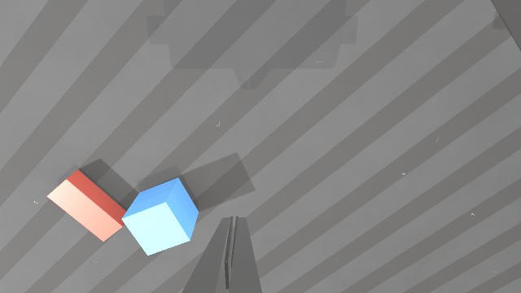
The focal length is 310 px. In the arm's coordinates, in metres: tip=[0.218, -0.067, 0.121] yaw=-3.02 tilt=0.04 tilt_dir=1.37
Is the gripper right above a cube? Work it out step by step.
Cube: pixel (162, 216)
Going straight down, the gripper lands at: (246, 132)
Offset right in the image ≈ -0.063 m
Offset up in the image ≈ -0.053 m
Image right, in the arm's axes = (cos(yaw), sin(yaw)) = (cos(-3.02), sin(-3.02)) = (-0.993, -0.121)
Image up, in the arm's axes = (-sin(yaw), cos(yaw)) = (0.121, -0.993)
Move = offset right · image right + offset up · image up = -0.063 · (-0.993, -0.121) + (-0.053) · (0.121, -0.993) = (0.056, 0.060) m
New position = tip + move = (0.218, -0.067) + (0.056, 0.060) = (0.274, -0.007) m
Length of the move = √(0.056² + 0.060²) = 0.082 m
Lined up (within 0.02 m)? 0.082 ≥ 0.02, so no
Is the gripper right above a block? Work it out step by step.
Block: pixel (89, 205)
Going straight down, the gripper lands at: (246, 132)
Offset right in the image ≈ -0.129 m
Offset up in the image ≈ -0.057 m
Image right, in the arm's axes = (cos(yaw), sin(yaw)) = (cos(-3.02), sin(-3.02)) = (-0.993, -0.121)
Image up, in the arm's axes = (-sin(yaw), cos(yaw)) = (0.121, -0.993)
Move = offset right · image right + offset up · image up = -0.129 · (-0.993, -0.121) + (-0.057) · (0.121, -0.993) = (0.121, 0.072) m
New position = tip + move = (0.218, -0.067) + (0.121, 0.072) = (0.339, 0.005) m
Length of the move = √(0.121² + 0.072²) = 0.141 m
Lined up (within 0.02 m)? 0.141 ≥ 0.02, so no
